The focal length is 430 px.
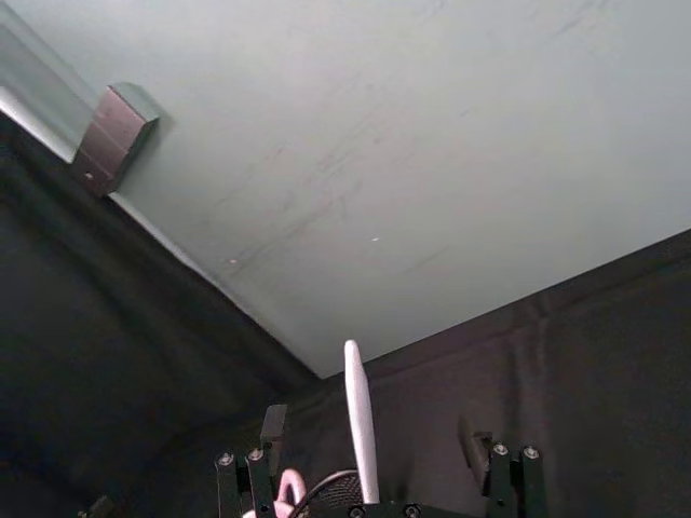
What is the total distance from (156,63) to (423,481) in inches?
30.10

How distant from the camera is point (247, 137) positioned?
0.77 meters

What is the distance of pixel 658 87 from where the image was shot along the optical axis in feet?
1.76

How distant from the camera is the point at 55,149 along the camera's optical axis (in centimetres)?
89.7

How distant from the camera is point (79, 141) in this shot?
0.89 meters

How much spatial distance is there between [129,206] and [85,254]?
0.450ft

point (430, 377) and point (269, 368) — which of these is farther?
point (269, 368)

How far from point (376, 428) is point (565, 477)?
8.19 inches

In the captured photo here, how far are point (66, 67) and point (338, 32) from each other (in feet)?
1.78

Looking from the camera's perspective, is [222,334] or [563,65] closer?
[563,65]

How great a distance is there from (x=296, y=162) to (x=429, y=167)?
0.24 m

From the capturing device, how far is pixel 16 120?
34.50 inches

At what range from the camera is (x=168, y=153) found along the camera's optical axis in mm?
844

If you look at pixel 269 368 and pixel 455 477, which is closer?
pixel 455 477

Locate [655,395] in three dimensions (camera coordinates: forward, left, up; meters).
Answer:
(0.263, -0.194, -0.085)

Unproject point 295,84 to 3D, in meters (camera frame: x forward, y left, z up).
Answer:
(0.685, 0.080, 0.283)

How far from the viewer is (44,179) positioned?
2.905 ft

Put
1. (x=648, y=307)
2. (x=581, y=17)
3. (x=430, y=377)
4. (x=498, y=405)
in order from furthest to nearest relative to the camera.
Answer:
(x=581, y=17), (x=430, y=377), (x=498, y=405), (x=648, y=307)

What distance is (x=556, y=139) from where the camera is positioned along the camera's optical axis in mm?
609

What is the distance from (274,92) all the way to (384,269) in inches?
15.03

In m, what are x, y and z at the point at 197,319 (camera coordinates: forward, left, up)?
(1.003, 0.349, -0.143)

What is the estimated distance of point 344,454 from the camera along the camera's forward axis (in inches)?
17.64

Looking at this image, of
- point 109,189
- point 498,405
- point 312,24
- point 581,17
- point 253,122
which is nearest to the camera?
point 498,405
